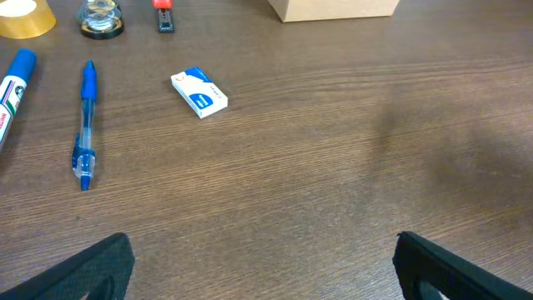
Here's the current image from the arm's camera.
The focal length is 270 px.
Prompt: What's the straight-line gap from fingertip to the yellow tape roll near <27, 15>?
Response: That's about 34.9 cm.

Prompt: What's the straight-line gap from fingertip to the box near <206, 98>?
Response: That's about 18.5 cm.

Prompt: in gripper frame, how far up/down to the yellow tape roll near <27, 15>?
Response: The gripper should go 7.6 cm up.

